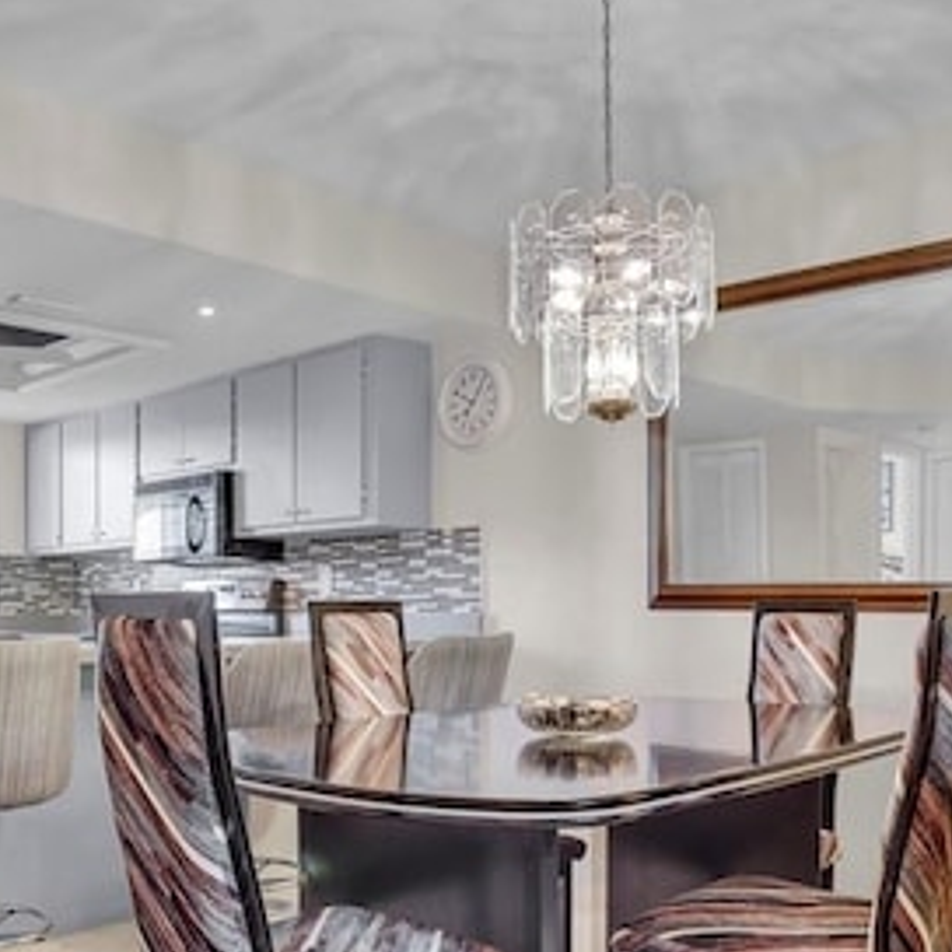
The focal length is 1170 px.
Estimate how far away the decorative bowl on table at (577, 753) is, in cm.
190.5
